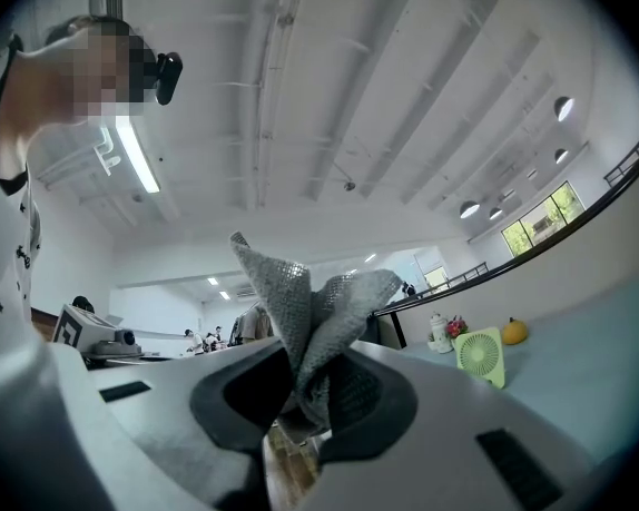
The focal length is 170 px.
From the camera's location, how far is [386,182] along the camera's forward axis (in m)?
3.802

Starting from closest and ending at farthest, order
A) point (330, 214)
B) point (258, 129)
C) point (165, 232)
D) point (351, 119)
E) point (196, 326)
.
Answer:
point (258, 129)
point (351, 119)
point (165, 232)
point (330, 214)
point (196, 326)

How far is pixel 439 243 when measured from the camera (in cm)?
459.4

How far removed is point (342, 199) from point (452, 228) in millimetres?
4344

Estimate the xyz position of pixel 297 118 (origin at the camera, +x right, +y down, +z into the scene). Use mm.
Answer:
(-283, -1939, 1944)

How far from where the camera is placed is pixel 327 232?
132.47 inches

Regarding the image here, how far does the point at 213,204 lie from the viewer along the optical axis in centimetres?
264.1

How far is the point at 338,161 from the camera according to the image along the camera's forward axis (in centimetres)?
294.8

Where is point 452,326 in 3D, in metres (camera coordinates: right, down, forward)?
(0.549, 0.294, 0.565)

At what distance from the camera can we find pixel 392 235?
3901 millimetres

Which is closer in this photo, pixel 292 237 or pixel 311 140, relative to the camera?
pixel 311 140

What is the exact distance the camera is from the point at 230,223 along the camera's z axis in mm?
2761

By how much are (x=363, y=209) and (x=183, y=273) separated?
3.929 m

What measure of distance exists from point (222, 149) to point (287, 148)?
1002mm

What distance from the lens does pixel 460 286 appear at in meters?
0.714

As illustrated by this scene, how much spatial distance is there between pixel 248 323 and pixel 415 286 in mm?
5450

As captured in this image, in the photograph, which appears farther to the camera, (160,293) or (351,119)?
(160,293)

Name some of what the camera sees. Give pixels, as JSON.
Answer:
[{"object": "grey cloth", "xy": [305, 306]}]
